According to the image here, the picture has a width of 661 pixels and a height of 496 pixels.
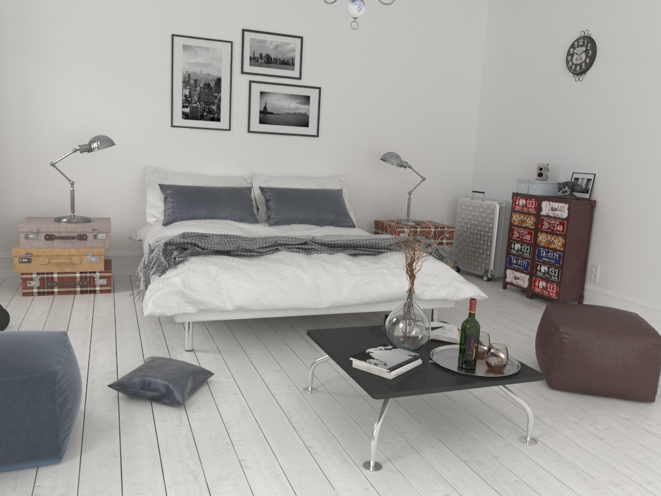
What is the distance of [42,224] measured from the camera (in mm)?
4375

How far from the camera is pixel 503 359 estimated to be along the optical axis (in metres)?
2.43

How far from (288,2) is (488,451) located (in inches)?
177

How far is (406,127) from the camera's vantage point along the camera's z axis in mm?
6077

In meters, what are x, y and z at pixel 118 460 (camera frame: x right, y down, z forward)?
(-0.81, 0.81, 2.19)

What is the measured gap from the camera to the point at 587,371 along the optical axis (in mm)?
2989

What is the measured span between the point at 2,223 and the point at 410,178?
3.94 metres

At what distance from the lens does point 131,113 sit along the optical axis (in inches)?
200

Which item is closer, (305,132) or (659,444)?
(659,444)

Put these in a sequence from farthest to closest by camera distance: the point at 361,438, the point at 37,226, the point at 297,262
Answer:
1. the point at 37,226
2. the point at 297,262
3. the point at 361,438

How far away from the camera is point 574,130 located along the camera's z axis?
5057 millimetres

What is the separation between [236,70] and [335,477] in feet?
13.7

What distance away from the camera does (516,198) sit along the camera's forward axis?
17.6 ft

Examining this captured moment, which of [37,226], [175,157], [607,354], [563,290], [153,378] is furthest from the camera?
[175,157]

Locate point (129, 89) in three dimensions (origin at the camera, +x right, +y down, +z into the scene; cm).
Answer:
(-177, -140, 505)

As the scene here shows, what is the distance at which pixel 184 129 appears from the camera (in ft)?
17.3

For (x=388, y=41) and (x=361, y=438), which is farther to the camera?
(x=388, y=41)

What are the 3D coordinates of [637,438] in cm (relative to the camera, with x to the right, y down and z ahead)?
(139, 86, 260)

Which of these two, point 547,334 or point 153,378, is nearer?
point 153,378

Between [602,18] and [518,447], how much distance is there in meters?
3.88

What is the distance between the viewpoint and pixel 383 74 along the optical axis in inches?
232

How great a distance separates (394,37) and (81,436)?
16.0 feet

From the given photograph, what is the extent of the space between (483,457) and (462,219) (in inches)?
157
